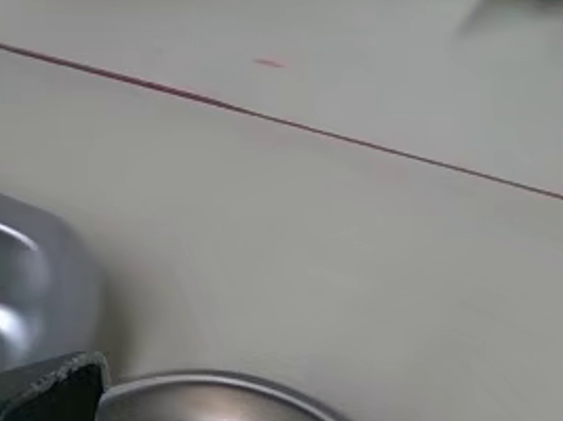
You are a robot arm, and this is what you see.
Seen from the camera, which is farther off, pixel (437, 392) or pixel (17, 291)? Pixel (17, 291)
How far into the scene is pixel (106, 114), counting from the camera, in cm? 31.0 cm
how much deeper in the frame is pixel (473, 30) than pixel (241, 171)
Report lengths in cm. 5.3 cm
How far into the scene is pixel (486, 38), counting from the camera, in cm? 32.3 cm
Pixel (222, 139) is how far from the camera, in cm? 29.1 cm
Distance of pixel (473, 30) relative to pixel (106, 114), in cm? 14.4 cm
